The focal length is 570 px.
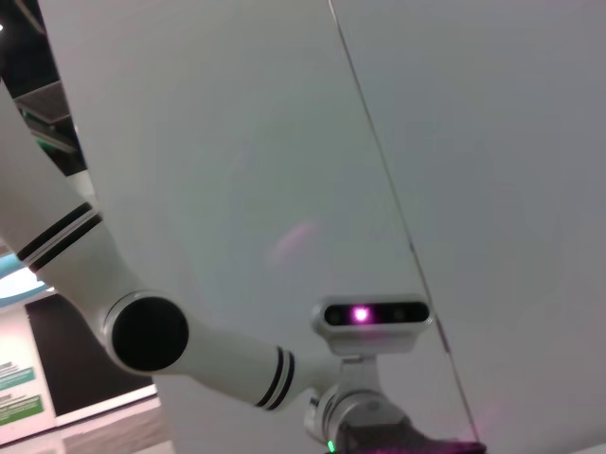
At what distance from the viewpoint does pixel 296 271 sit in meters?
0.82

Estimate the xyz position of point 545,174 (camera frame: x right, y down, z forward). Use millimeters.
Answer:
(338, -77, 826)

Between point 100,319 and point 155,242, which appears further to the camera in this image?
point 155,242

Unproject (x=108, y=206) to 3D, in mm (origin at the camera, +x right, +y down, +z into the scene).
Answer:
(-290, -31, 831)

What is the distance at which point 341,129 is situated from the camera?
2.715ft

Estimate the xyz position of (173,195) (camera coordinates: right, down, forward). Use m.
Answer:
(-0.195, -0.048, 0.827)

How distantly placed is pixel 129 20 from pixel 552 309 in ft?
2.40

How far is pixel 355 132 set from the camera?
2.715 ft

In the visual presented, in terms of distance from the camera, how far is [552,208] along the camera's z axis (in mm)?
825

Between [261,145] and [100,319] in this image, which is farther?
[261,145]

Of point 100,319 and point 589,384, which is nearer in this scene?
point 100,319

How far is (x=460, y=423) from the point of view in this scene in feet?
2.67

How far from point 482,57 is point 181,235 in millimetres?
502

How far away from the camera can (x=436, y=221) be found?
2.707ft

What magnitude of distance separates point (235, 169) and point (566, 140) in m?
0.48

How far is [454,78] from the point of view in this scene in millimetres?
828

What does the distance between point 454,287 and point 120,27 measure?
60.6cm

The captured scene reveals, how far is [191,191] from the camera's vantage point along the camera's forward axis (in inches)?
32.54

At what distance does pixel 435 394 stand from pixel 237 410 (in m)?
0.28

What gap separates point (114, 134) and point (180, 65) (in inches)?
5.44

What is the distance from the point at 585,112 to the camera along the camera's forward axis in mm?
826
